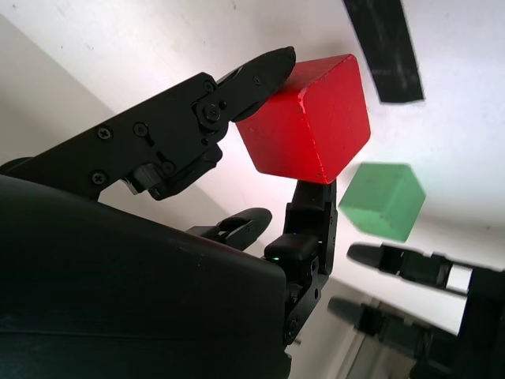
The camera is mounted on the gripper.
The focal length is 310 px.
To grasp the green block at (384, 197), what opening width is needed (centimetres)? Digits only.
6.3
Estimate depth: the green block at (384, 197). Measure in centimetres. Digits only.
24.8
